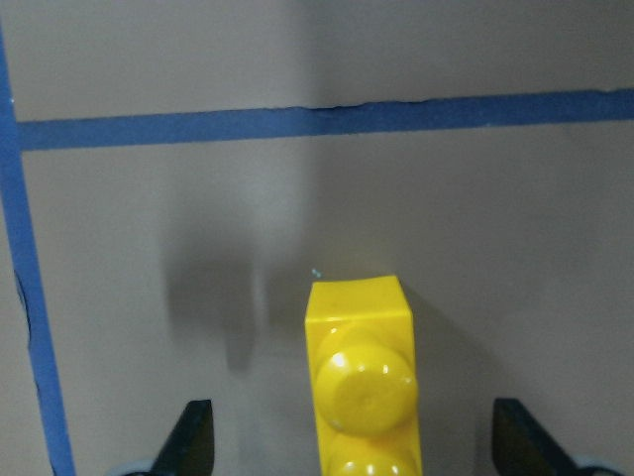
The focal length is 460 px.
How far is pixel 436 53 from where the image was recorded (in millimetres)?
151

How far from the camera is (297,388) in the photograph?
17.7 centimetres

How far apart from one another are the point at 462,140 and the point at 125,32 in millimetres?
119

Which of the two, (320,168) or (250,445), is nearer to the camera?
(320,168)

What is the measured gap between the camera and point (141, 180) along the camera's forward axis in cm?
16.3

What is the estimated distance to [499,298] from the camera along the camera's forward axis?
167mm

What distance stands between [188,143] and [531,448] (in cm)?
13.9

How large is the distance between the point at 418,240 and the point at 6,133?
15.0 centimetres

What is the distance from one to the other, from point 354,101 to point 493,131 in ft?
0.159

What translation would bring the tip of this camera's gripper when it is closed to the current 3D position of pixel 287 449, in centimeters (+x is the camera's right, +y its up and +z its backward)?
(-2.5, -2.6, -2.2)

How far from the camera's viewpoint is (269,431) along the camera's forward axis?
0.181 metres

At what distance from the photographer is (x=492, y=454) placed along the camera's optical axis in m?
0.146

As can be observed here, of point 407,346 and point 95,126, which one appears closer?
point 407,346

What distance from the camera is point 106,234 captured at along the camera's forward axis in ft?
0.549

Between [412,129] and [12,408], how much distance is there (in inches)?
7.44

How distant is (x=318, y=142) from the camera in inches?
6.22

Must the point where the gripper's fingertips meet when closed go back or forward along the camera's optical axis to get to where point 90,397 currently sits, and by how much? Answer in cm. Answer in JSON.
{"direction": "forward", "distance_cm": 2.1}

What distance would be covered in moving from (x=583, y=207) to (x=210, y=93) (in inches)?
5.30

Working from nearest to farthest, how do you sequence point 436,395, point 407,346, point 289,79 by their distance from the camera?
point 407,346 < point 289,79 < point 436,395

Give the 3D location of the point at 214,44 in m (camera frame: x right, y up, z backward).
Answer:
(-0.035, 0.065, -0.153)

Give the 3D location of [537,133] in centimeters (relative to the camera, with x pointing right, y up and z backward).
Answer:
(7.4, 3.6, -15.5)

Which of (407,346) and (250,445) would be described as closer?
(407,346)

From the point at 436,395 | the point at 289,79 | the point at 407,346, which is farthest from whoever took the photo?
the point at 436,395

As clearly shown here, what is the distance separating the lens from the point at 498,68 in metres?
0.151

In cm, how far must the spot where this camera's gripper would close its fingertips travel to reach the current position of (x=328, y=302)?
4.1

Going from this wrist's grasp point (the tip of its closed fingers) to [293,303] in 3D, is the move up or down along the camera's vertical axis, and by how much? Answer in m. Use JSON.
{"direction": "up", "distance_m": 0.034}

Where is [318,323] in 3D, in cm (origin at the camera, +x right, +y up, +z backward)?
(0.0, -2.4, -13.3)
